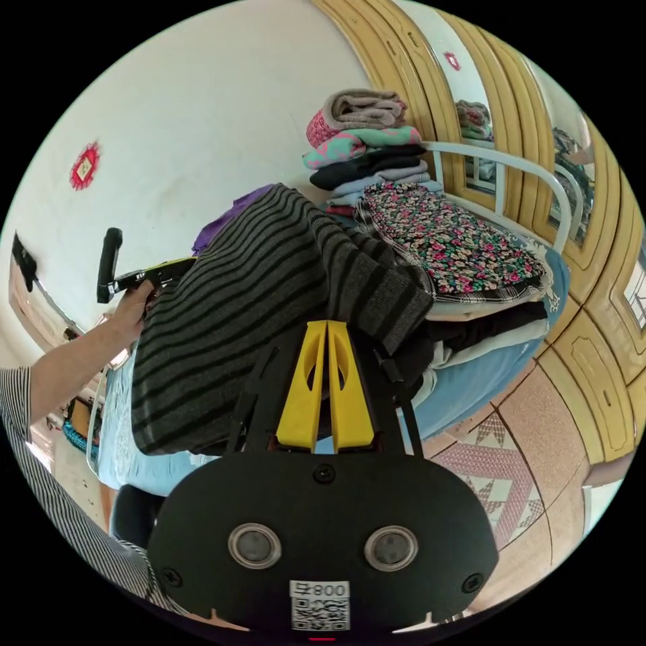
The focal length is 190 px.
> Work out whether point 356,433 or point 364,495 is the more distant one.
point 356,433
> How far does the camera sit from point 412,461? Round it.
roughly 2 inches
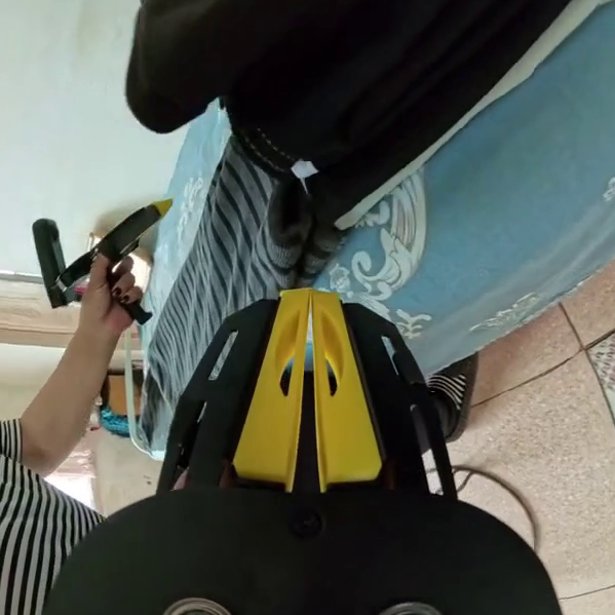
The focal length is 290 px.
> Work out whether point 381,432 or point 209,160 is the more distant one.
point 209,160
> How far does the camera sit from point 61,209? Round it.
roughly 33 inches
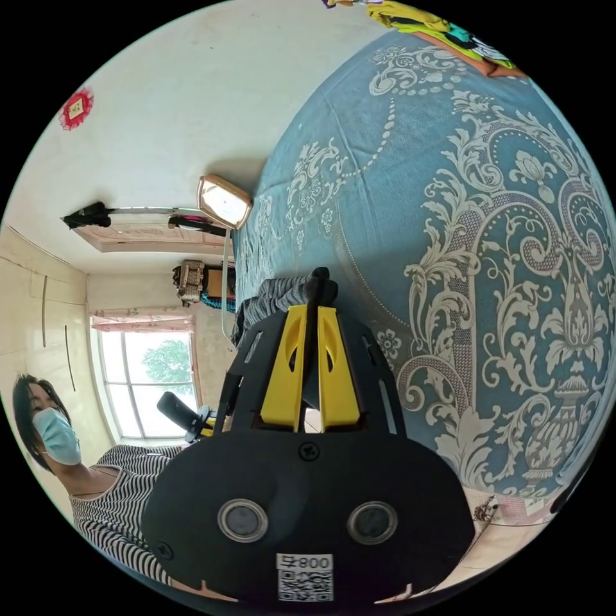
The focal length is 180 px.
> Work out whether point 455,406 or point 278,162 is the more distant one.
point 278,162
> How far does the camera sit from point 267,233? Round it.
roughly 21 inches
